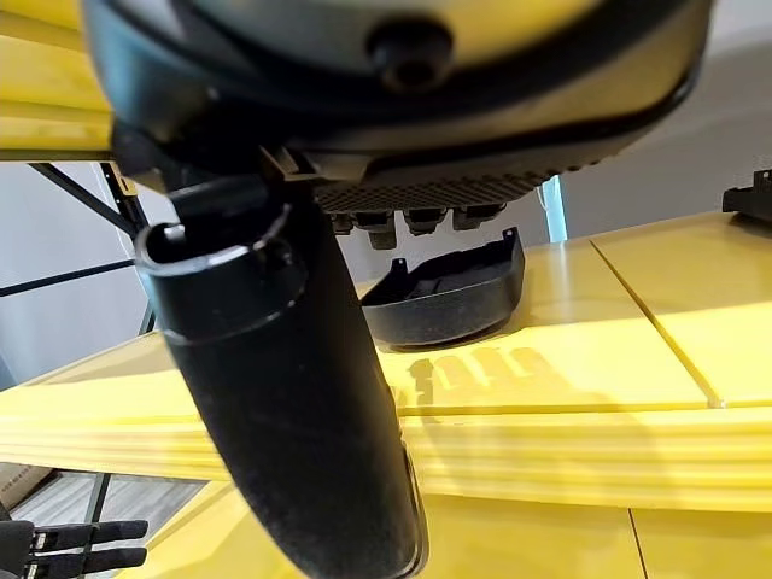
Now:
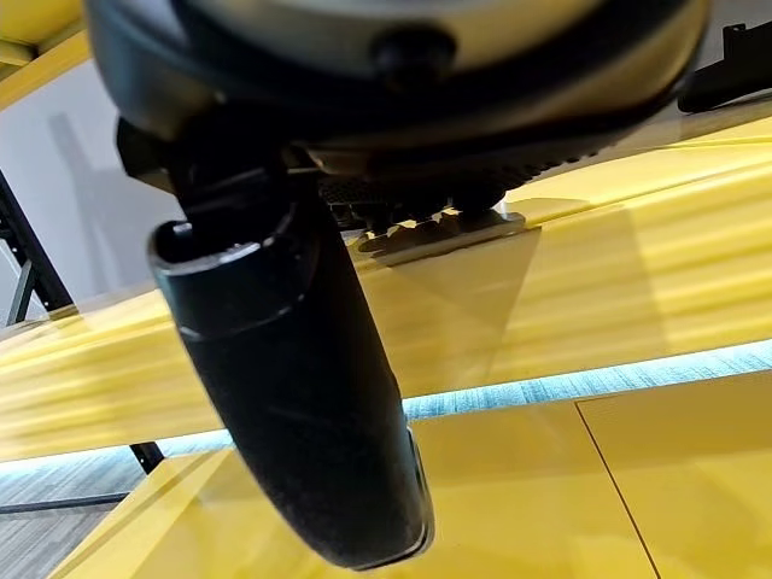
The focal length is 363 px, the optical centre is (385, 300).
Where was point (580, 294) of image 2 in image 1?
[538, 459]
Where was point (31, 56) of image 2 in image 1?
hidden
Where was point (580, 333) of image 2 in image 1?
[538, 480]
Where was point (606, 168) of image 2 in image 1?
[588, 348]
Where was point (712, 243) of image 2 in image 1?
[614, 448]
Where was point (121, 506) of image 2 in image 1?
[209, 484]
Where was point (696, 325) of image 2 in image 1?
[606, 490]
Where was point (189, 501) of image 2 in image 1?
hidden
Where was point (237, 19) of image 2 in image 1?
on the gripper
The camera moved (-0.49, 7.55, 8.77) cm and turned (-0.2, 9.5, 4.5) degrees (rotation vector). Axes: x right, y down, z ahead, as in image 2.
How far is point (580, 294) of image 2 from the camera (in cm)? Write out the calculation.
In image 1: (538, 459)
Lens distortion: small
Corrected for the turn = (538, 459) rotated by (0.2, -9.5, -4.5) degrees = (482, 439)
Parallax in y = 439 - 294 = 145 px
Pixels from centre = 439 - 300 = 139 px
Depth = (focal length × move down - pixels from centre × move ahead) / parallax = (363 × 7.55 - 139 × 8.77) / 145 = (2740.65 - 1219.03) / 145 = 1521.62 / 145 = 10.5 cm
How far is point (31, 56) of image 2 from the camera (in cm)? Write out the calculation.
In image 1: hidden, so can't triangulate
Depth ≈ 57.4 cm
